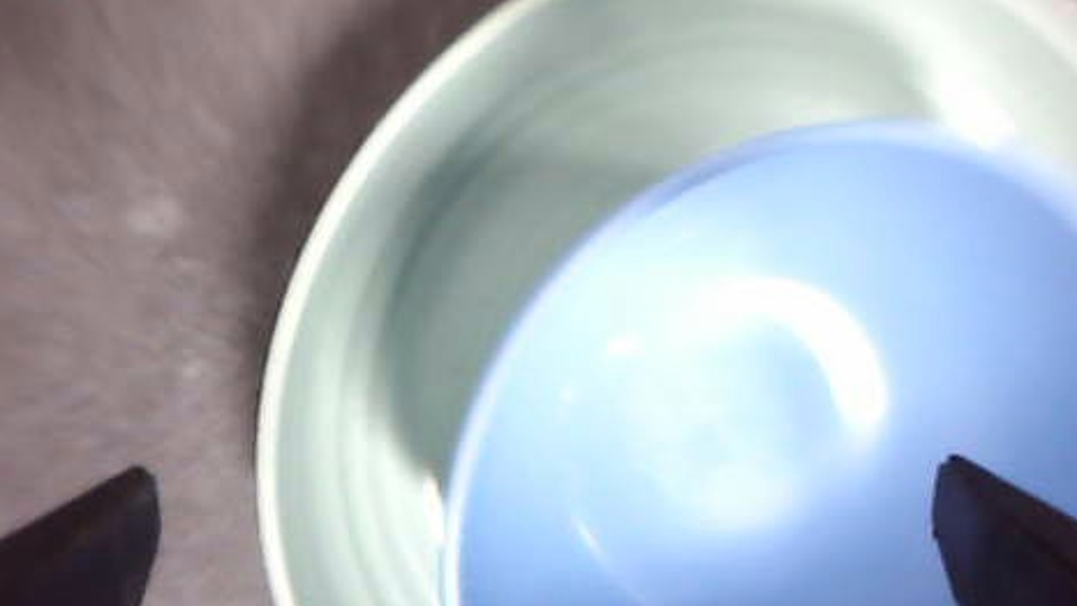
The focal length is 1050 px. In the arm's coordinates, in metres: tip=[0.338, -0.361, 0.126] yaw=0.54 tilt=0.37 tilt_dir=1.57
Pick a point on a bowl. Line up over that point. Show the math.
Bowl: pixel (812, 473)
Spot straight below the gripper: (470, 369)
Gap right in the image: about 0.075 m
Gap up in the image: about -0.028 m
Image right, in the arm's axes = (cos(yaw), sin(yaw)) = (cos(0.54), sin(0.54)) = (0.858, 0.514)
Image up, in the arm's axes = (-sin(yaw), cos(yaw)) = (-0.514, 0.858)
Move = gap right * image right + gap up * image up = 0.075 * (0.858, 0.514) + (-0.028) * (-0.514, 0.858) = (0.079, 0.015) m
New position = tip + move = (0.338, -0.361) + (0.079, 0.015) = (0.417, -0.346) m
Distance to move = sqrt(0.079^2 + 0.015^2) = 0.080 m
Lined up before moving (within 0.02 m)? 0.080 >= 0.02, so no
